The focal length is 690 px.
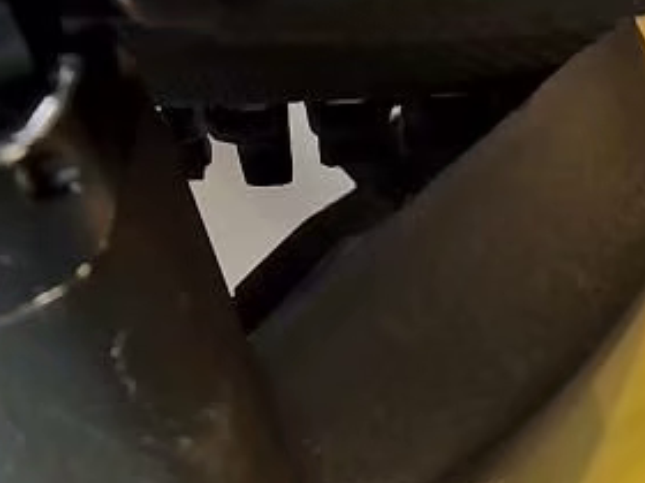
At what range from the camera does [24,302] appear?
0.052 meters

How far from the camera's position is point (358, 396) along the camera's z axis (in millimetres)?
90

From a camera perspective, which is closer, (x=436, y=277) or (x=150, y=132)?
(x=150, y=132)

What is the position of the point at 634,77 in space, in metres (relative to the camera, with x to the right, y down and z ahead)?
(0.044, -0.023, 0.107)

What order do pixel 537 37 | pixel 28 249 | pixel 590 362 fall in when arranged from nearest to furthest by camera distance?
pixel 28 249
pixel 537 37
pixel 590 362

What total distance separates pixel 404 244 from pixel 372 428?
0.082 feet

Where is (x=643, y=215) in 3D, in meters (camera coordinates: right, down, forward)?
(0.047, -0.003, 0.106)

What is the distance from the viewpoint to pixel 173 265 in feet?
0.194

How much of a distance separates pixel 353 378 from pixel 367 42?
4.2 cm

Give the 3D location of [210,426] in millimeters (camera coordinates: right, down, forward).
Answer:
(-10, 17, 62)

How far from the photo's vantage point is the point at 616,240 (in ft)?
0.343

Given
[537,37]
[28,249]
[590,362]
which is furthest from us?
[590,362]

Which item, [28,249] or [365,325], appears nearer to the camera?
[28,249]

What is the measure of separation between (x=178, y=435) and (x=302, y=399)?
0.093 ft

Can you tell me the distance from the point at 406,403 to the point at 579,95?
4.9 cm

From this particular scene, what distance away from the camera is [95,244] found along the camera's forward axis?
0.053 metres

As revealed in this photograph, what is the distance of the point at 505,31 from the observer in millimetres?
68

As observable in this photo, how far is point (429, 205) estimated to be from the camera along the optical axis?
9.7 centimetres

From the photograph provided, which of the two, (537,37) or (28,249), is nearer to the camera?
(28,249)

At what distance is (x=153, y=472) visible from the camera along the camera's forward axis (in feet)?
0.194

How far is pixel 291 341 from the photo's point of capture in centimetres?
8.7

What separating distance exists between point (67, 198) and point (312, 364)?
44 millimetres
